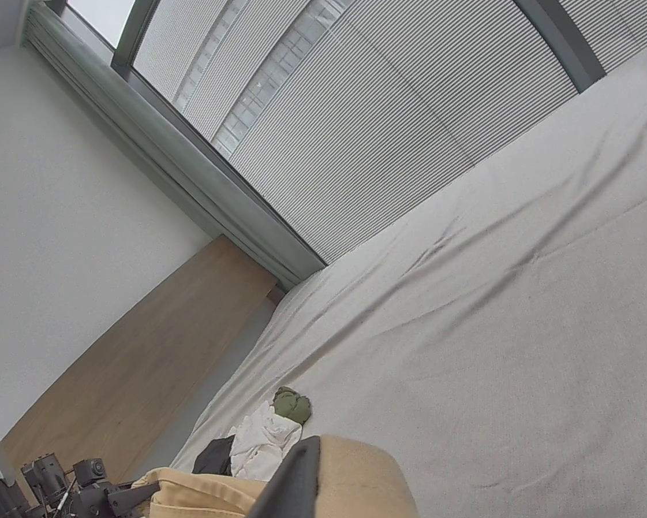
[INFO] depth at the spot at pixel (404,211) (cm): 125.3
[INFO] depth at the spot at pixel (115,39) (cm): 129.7
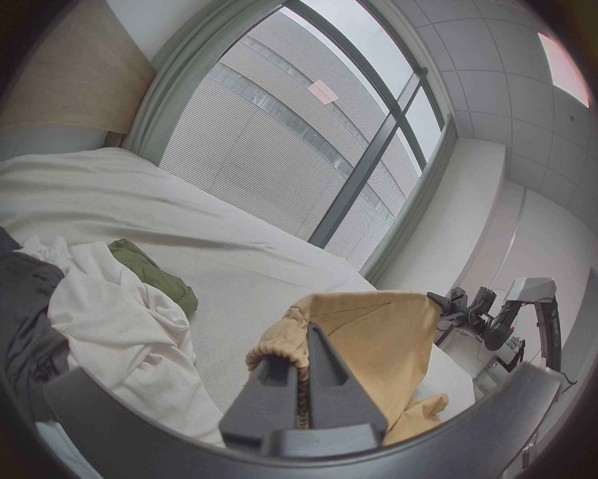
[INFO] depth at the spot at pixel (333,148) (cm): 119.7
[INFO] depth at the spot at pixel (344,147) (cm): 123.5
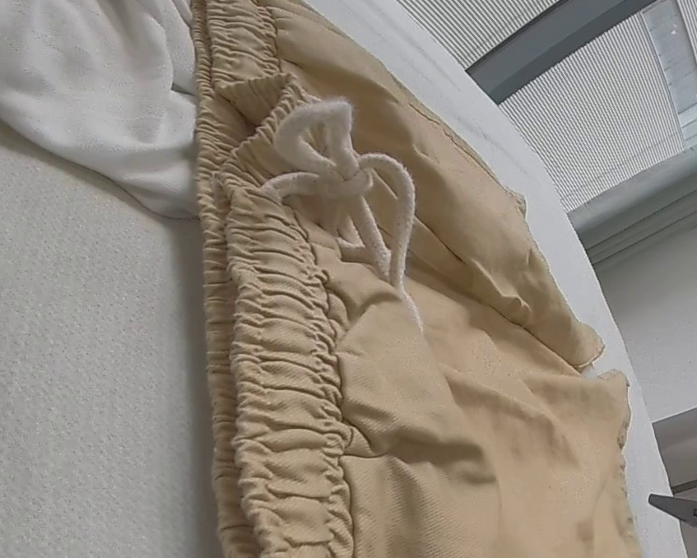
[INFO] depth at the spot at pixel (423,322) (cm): 19.9
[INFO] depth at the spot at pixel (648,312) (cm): 172.8
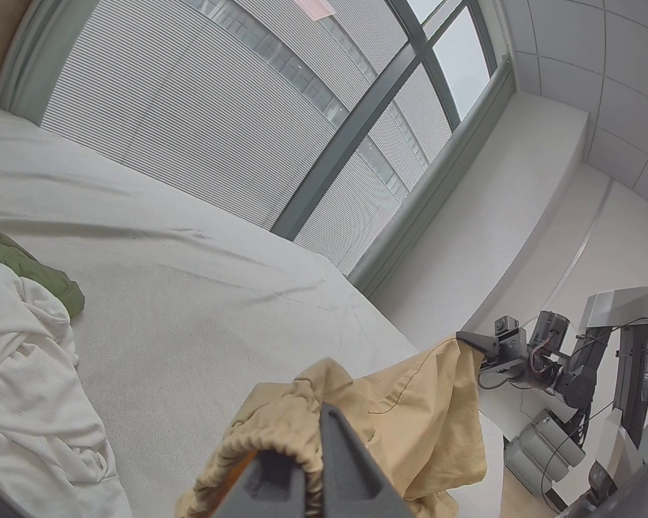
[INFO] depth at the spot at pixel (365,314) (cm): 106.7
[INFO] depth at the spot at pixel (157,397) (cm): 20.4
